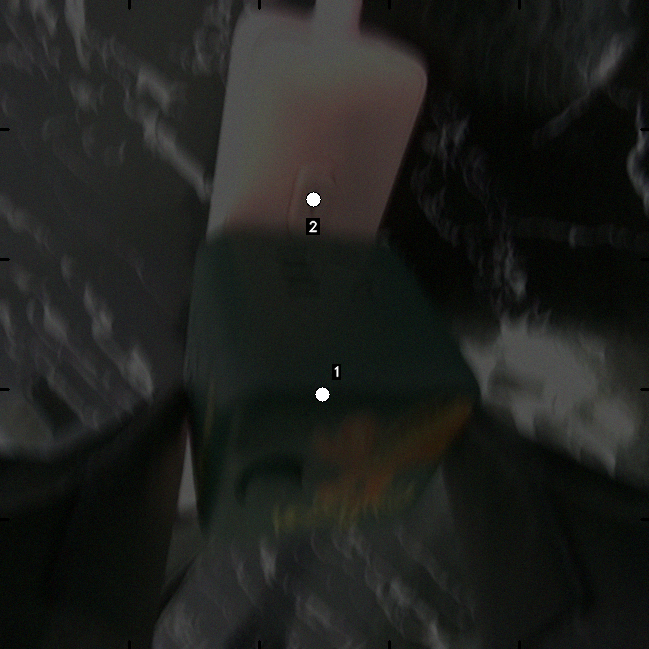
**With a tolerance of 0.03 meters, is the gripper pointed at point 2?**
No.

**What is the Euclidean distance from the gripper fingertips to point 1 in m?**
0.054

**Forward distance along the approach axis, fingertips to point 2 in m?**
0.026

